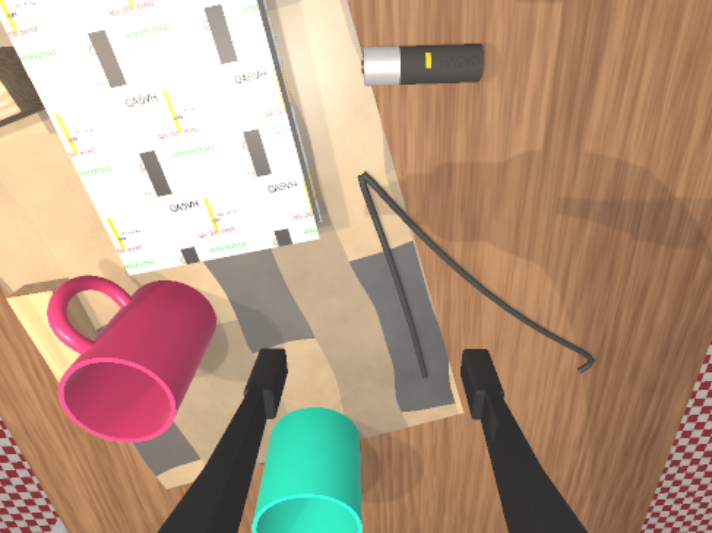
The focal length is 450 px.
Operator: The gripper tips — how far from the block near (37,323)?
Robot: 12.6 inches
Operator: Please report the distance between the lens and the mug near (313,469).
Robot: 13.7 inches
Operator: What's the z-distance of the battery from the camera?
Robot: 10.3 inches
